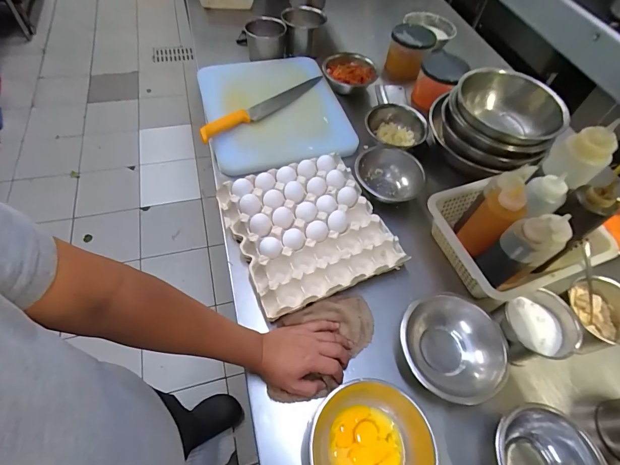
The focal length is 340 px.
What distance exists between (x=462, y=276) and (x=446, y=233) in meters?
0.105

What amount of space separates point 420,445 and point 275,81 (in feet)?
3.187

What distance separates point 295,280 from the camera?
600mm

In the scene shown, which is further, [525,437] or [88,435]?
[525,437]

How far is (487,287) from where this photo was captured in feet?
1.924

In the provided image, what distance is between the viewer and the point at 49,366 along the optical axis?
23.4 cm

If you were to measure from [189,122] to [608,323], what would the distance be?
2441mm

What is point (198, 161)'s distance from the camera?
81.41 inches

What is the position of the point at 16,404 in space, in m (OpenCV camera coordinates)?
(-0.172, 0.101, 0.199)

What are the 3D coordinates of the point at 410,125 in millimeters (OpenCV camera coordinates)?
(260, -277, 878)

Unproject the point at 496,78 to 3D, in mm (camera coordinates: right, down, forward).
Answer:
(434, -358, 792)

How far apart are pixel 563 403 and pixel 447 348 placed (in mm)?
220

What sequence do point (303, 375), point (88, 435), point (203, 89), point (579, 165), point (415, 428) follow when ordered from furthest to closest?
point (203, 89)
point (579, 165)
point (303, 375)
point (415, 428)
point (88, 435)

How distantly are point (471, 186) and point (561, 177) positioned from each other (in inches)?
6.36

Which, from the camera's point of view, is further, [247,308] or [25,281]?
[247,308]

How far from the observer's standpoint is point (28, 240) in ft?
0.908

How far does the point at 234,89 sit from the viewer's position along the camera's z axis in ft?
3.548

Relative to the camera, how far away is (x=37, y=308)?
0.962 feet

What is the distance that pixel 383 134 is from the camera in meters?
0.868

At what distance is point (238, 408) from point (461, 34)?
5.108ft

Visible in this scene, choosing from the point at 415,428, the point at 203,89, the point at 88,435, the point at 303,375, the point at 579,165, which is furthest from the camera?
the point at 203,89

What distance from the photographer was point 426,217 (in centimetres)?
73.6
